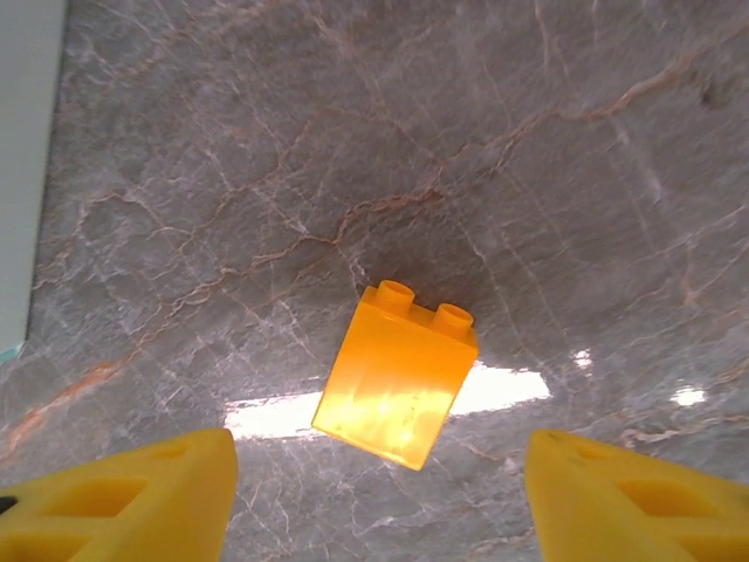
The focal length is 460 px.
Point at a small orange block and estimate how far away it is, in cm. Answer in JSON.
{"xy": [398, 375], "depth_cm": 11.3}
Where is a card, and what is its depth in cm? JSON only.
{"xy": [29, 153], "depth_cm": 12.6}
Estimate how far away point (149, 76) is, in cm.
11.8
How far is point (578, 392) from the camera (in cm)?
12.6
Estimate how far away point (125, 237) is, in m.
0.130
